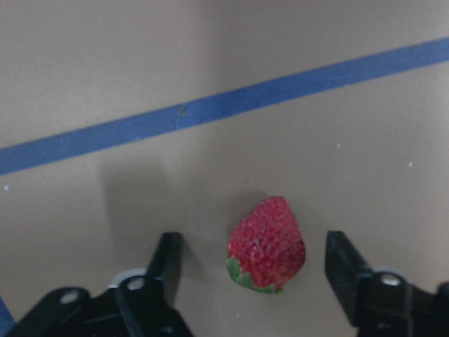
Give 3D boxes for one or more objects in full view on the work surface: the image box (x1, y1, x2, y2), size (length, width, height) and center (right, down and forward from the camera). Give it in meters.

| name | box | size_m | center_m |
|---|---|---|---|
| red strawberry | [227, 197, 305, 293] | [0.036, 0.025, 0.028] | [0.017, 0.030, 0.139] |

